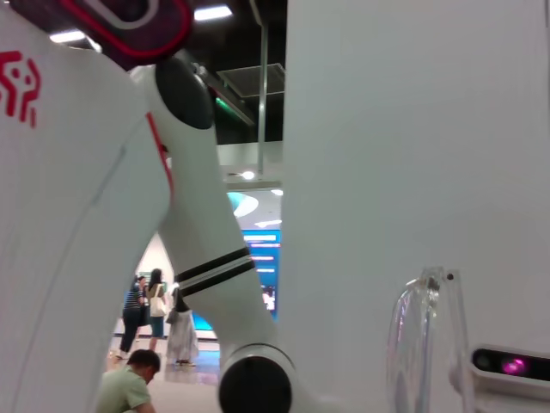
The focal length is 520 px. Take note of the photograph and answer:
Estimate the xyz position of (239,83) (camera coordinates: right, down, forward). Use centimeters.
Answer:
(-37.8, -115.1, 478.0)

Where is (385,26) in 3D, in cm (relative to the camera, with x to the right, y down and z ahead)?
(15.6, -27.1, 78.0)

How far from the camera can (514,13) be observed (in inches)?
27.98

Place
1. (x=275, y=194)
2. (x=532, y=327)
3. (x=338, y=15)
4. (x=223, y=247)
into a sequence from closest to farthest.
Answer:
(x=223, y=247) < (x=532, y=327) < (x=338, y=15) < (x=275, y=194)

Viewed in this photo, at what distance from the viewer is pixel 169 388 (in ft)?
13.724

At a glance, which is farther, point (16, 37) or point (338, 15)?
point (338, 15)

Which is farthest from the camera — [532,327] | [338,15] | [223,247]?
[338,15]

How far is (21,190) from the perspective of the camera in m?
0.227

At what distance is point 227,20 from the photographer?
4.009 m

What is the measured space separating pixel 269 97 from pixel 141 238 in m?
4.517

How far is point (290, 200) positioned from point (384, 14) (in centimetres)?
31.2

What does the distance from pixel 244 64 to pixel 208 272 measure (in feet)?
13.713

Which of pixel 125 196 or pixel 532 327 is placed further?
pixel 532 327

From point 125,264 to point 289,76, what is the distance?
0.581 m

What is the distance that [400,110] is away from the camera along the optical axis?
2.470 feet

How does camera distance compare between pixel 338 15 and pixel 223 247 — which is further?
pixel 338 15

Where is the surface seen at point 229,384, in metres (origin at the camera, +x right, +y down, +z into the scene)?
(-0.038, 0.130, 0.387)

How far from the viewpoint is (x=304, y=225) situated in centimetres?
78.5

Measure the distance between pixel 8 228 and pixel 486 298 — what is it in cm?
60.6

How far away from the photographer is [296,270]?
0.781m

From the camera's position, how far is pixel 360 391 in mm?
725

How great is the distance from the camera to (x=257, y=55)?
4310 mm

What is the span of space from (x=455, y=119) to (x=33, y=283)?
617 mm
